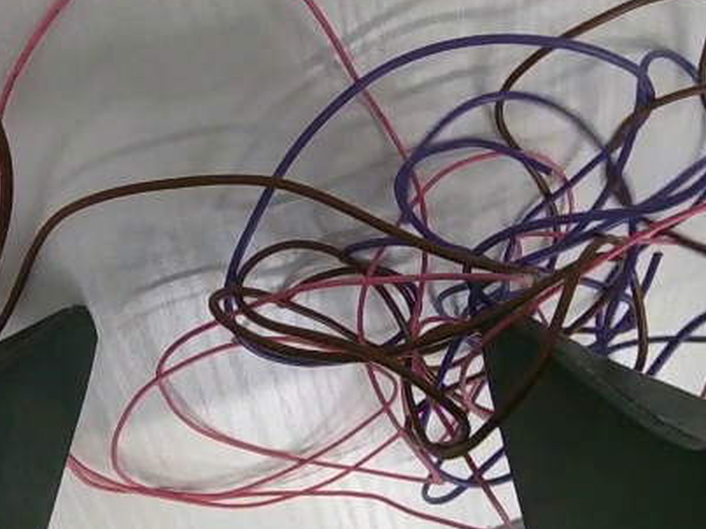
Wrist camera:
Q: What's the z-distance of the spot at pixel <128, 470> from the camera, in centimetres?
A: 17.6 centimetres
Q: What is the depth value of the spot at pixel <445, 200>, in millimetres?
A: 164 millimetres
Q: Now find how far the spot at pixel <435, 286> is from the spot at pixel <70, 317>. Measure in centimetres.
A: 8.7 centimetres
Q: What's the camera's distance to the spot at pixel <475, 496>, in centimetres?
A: 24.4 centimetres
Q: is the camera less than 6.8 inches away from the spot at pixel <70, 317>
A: yes
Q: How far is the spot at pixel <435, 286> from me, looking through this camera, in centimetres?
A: 17.3 centimetres
